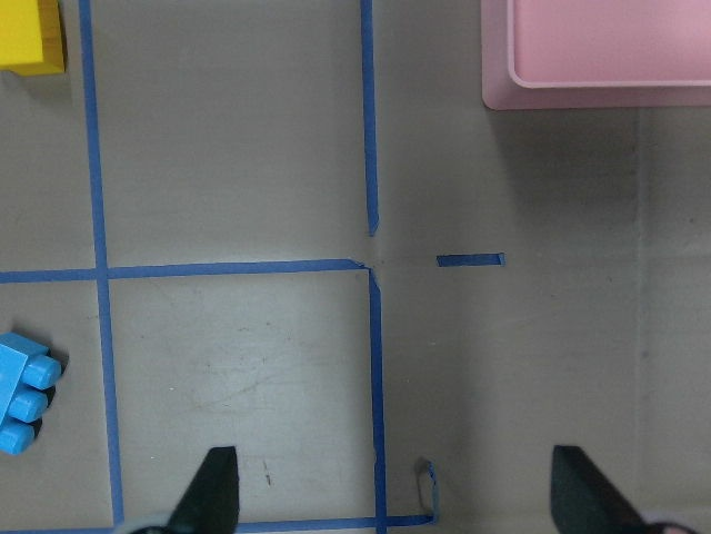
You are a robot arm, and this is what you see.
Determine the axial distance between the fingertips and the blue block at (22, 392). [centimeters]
26.7
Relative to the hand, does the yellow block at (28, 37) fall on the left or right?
left
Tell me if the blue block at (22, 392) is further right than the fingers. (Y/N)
N.
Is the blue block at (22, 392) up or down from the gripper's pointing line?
down
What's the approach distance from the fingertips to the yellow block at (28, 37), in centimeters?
27.0
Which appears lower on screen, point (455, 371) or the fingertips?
The fingertips.
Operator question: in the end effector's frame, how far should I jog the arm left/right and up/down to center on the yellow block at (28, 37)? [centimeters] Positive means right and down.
(-27.7, -21.2)
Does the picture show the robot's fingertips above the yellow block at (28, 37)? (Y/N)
N.
